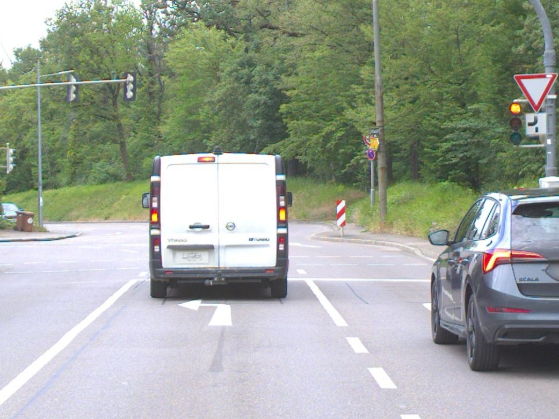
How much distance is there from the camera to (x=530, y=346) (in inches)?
545

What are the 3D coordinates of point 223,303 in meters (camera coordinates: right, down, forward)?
(-0.76, 1.27, 24.88)

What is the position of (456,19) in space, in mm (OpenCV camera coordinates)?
(5826, -6232, 60821)

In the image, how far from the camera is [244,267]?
78.9 ft

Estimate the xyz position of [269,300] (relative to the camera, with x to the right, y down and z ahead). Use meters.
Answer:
(-0.13, 1.25, 25.41)

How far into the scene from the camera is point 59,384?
1428 centimetres

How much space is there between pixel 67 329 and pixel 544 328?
766cm

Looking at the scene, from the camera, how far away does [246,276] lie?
2396 centimetres

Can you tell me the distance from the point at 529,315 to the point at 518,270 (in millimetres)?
406

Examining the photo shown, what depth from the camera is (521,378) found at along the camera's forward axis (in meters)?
14.9

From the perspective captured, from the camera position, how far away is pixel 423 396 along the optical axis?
44.9 ft

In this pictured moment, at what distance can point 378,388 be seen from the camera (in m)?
14.2

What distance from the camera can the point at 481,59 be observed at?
61.8m

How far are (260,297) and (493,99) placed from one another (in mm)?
36331

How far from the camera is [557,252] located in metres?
13.8

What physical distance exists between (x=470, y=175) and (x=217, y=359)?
45.8m

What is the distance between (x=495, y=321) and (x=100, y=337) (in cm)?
574
